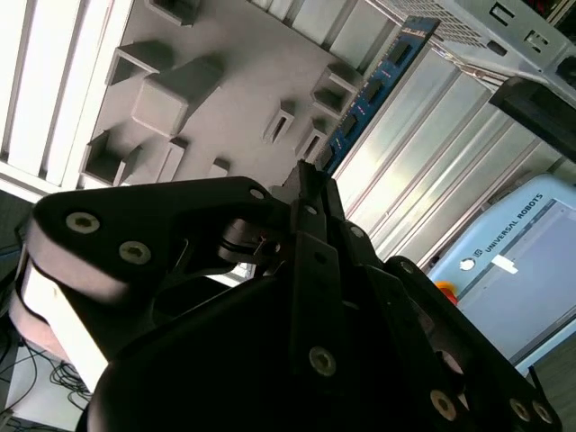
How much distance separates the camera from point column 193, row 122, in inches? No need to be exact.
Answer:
I'd say 14 in.
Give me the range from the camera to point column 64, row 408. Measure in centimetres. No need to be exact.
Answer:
Maybe 179 cm.
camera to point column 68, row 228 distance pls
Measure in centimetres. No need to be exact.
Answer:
I'd estimate 7 cm.
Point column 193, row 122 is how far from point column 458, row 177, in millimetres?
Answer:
About 285 mm.
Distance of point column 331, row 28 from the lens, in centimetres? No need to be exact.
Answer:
It's 31 cm away.
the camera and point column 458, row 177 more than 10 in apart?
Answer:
Yes.
